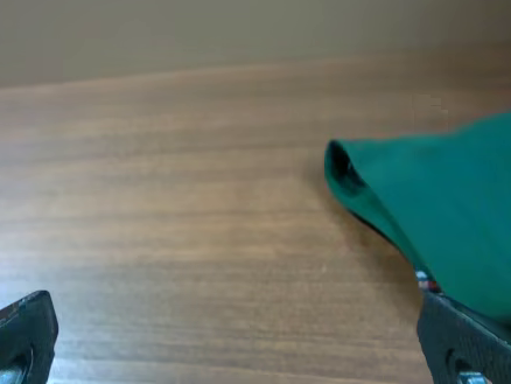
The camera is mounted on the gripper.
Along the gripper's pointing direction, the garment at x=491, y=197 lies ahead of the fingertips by 15.2 centimetres.
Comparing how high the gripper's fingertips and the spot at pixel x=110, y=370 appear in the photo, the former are higher.
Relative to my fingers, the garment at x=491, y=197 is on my right.
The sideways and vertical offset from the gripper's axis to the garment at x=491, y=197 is 16.4 centimetres right and 4.9 centimetres down.
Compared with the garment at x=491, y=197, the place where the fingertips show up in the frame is lower.
